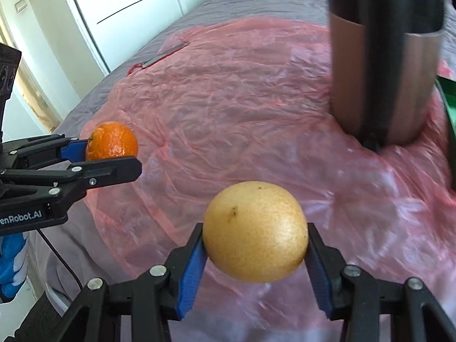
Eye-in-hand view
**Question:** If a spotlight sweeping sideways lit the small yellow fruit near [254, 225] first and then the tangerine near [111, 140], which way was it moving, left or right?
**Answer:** Left

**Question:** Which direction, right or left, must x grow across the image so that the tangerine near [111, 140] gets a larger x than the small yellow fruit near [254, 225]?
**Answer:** Left

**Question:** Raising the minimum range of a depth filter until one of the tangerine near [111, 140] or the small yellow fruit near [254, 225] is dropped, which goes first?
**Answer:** The small yellow fruit

